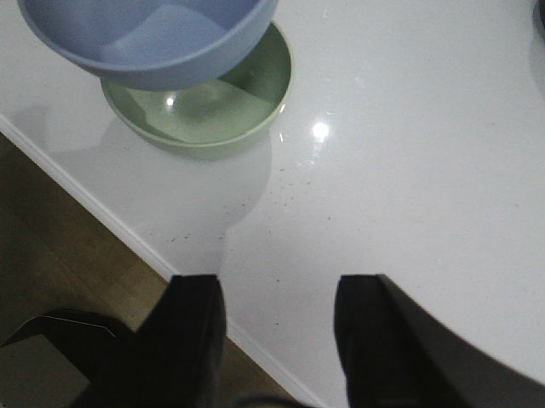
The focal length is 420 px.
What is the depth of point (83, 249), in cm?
99.5
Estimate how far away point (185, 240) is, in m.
0.30
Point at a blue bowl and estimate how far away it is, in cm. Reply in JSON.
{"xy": [142, 44], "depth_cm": 29.0}
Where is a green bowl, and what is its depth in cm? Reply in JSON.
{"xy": [218, 112], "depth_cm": 34.0}
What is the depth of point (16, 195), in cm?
103.8
